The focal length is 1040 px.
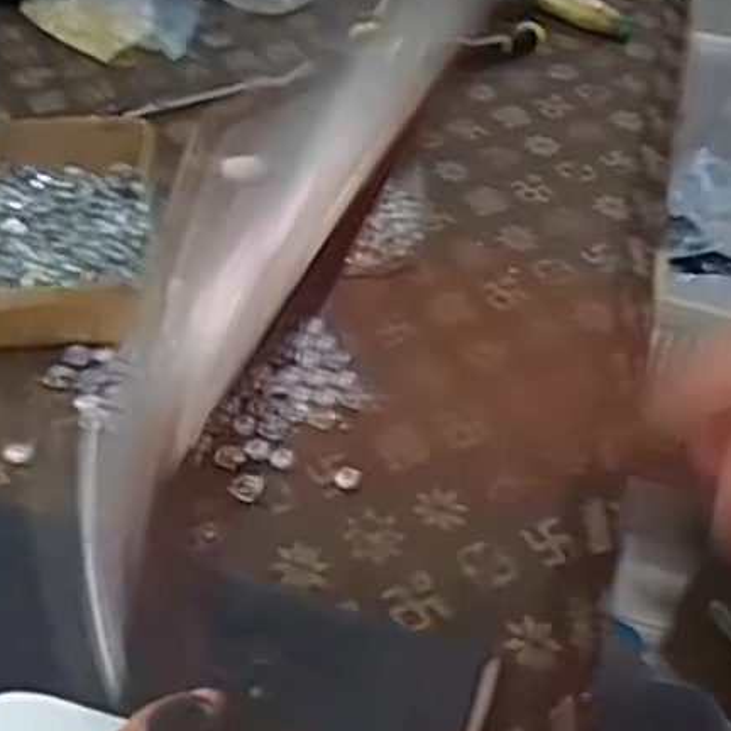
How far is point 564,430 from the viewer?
0.47 metres

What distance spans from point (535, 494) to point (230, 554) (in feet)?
0.43

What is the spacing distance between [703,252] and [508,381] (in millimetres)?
1151

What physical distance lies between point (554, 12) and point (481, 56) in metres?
0.09

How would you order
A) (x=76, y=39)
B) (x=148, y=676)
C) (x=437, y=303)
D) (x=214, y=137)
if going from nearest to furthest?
(x=148, y=676) < (x=437, y=303) < (x=214, y=137) < (x=76, y=39)

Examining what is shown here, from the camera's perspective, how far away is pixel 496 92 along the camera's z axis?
25.79 inches

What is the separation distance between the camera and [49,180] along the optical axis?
0.56 metres

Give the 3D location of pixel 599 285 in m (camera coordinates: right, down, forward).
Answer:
(0.122, -0.042, 0.544)

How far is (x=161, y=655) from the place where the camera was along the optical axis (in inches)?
14.56

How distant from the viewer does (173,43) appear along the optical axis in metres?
0.68

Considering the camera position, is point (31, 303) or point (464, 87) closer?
point (31, 303)

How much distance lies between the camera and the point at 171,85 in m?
0.66

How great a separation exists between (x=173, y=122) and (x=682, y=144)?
3.612ft

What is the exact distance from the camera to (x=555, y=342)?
0.52 meters

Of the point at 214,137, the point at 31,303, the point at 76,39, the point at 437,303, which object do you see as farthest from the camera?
the point at 76,39

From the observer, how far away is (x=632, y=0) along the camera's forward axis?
74.6 centimetres

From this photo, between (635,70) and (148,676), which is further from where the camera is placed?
(635,70)

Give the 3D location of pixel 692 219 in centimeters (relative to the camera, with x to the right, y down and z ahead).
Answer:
(48.1, -21.5, 153.8)

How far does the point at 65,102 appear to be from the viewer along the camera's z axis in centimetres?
64.7

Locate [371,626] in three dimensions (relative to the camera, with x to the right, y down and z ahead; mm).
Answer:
(2, 97, 395)

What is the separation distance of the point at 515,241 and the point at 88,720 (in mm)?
327

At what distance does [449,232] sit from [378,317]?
8.0 cm

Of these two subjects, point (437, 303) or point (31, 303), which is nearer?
point (31, 303)
